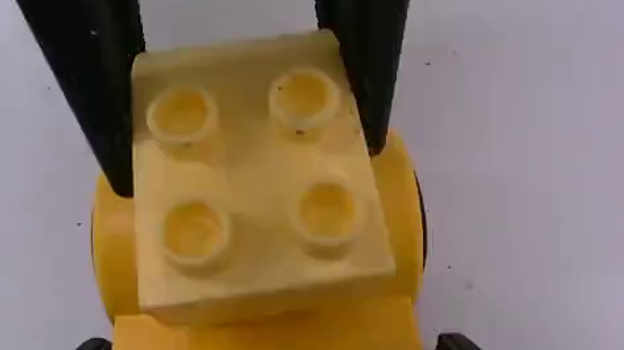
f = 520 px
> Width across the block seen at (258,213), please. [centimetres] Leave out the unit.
3.4
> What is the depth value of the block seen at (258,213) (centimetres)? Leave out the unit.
7.5
